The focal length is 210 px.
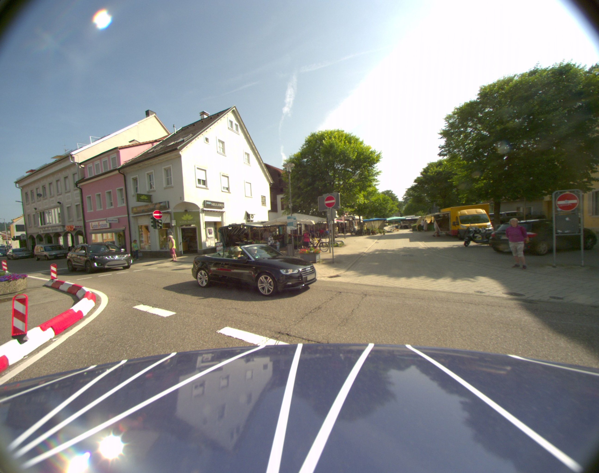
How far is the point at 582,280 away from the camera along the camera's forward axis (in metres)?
6.26

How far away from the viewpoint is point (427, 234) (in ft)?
88.5

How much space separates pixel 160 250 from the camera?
16.6m

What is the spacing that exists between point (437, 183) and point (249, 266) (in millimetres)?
28243

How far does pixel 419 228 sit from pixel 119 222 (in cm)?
3684

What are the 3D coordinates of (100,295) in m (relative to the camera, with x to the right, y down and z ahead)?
(-6.69, 1.88, 7.04)

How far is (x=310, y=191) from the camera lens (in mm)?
15332

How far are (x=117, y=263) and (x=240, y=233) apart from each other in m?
9.17

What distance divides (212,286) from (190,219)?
1132 centimetres

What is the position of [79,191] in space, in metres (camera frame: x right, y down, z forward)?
(-23.58, -5.03, 22.40)

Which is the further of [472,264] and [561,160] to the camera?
[561,160]

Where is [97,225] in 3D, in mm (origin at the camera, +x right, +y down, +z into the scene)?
(-20029, -1316, 20742)

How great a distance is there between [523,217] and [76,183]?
146 ft

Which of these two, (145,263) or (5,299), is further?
(145,263)

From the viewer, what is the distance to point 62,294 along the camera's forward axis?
7104mm

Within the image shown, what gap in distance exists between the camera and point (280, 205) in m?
28.6

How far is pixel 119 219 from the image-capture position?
1903cm

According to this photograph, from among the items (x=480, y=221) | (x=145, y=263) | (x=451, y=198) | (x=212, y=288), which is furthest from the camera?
(x=451, y=198)

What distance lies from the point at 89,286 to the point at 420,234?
30840 mm

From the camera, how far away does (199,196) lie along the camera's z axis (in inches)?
628

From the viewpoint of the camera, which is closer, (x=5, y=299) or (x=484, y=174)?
(x=5, y=299)

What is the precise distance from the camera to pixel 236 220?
19.8 m

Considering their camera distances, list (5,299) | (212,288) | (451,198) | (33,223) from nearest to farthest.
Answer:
1. (212,288)
2. (5,299)
3. (451,198)
4. (33,223)
